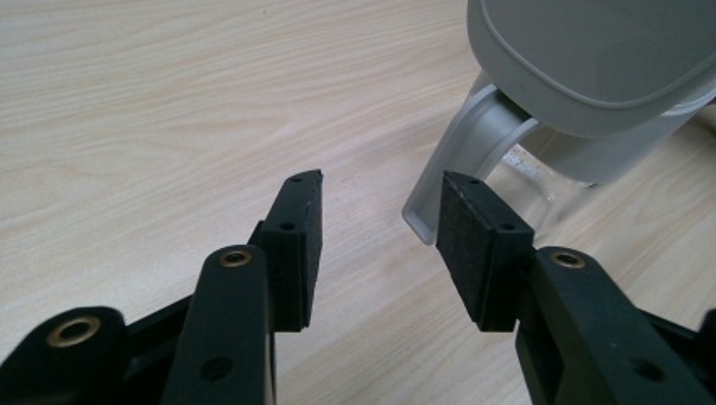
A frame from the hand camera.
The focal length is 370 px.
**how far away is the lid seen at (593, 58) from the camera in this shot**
about 10.2 cm

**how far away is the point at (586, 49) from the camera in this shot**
about 10.3 cm

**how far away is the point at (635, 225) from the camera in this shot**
about 23.3 cm

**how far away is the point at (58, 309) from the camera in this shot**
about 14.6 cm

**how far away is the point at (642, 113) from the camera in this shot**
about 9.8 cm

